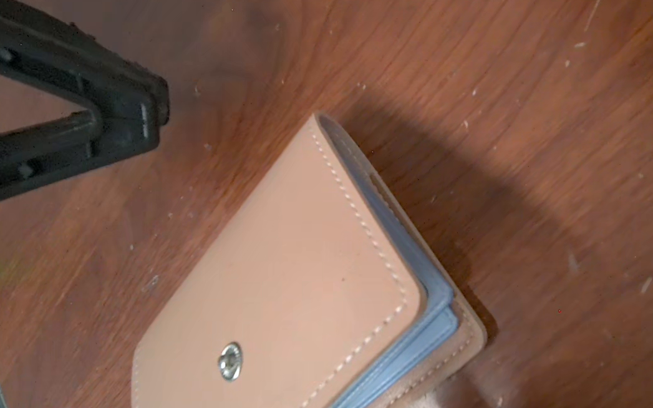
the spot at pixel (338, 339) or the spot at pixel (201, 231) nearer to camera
The spot at pixel (338, 339) is in front.
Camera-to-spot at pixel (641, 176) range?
Around 3.6 inches.
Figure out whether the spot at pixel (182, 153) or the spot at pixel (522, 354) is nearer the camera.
The spot at pixel (522, 354) sits closer.
